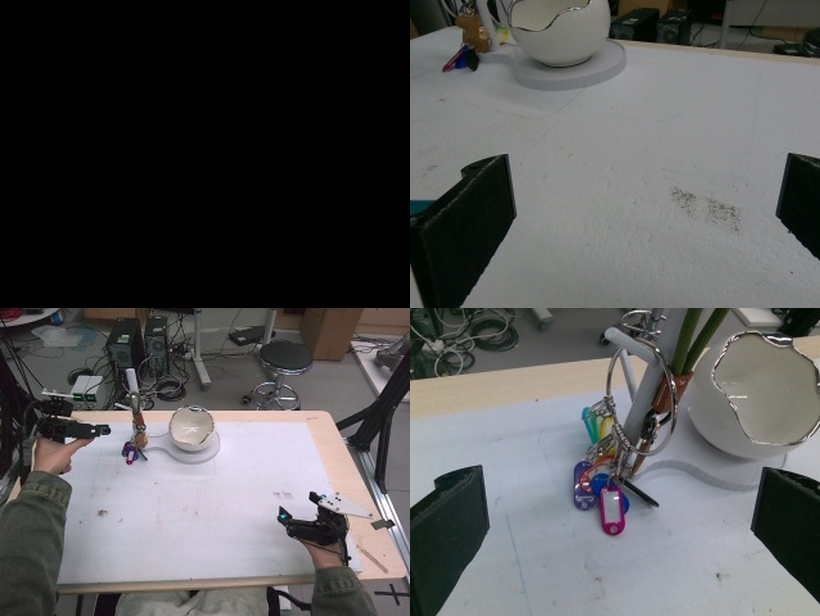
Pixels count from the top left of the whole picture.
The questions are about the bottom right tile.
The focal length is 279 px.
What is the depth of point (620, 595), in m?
0.235
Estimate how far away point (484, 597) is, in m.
0.218
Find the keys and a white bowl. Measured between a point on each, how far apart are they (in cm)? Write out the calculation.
Keys: at (606, 492), depth: about 26.6 cm
White bowl: at (761, 391), depth: about 32.8 cm
Gap in the image plane: about 21.8 cm
Depth gap = 32.8 - 26.6 = 6.2 cm
Total distance = sqrt(gap in the image plane^2 + depth gap^2) = sqrt(21.8^2 + 6.2^2) = 22.7 cm
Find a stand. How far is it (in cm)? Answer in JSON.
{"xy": [643, 391], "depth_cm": 21.7}
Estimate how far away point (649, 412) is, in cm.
21.7
